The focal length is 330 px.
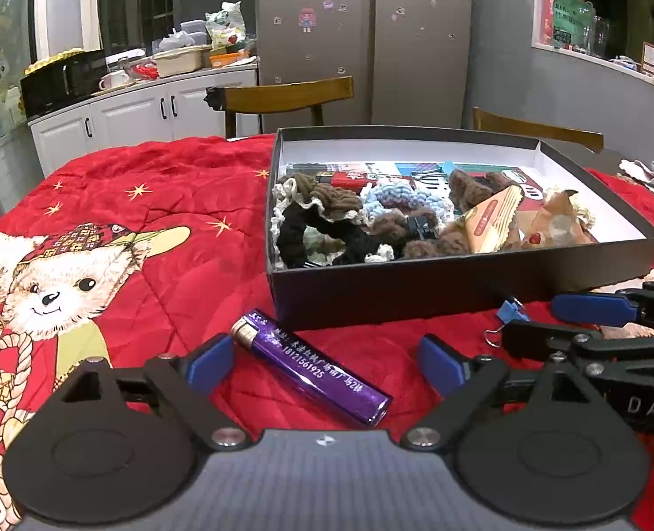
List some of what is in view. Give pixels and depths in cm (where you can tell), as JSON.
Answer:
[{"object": "red bear-print blanket", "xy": [129, 232], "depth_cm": 24.4}, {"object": "purple lighter", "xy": [310, 368], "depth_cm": 13.9}, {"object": "clip", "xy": [511, 313]}, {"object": "box", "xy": [460, 289], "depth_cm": 16.1}]

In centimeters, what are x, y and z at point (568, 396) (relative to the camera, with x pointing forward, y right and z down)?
(7.2, 7.0, 3.8)

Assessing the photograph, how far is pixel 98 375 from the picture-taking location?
0.076 meters

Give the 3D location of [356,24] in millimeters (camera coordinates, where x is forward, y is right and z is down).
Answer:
(1059, 116, -959)

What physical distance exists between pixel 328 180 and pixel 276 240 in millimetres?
107

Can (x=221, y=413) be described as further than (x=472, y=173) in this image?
No

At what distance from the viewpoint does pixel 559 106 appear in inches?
35.07

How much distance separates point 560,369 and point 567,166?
332 mm

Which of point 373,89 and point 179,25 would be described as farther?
point 179,25

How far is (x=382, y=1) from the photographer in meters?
1.005

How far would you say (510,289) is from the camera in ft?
0.551

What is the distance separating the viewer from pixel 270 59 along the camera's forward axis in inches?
43.18

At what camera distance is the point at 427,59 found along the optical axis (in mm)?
1193

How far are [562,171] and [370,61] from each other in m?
1.151

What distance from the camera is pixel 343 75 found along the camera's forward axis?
1190 millimetres

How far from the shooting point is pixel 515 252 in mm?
150

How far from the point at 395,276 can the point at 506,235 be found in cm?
7.0

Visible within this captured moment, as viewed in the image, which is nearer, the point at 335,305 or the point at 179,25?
the point at 335,305
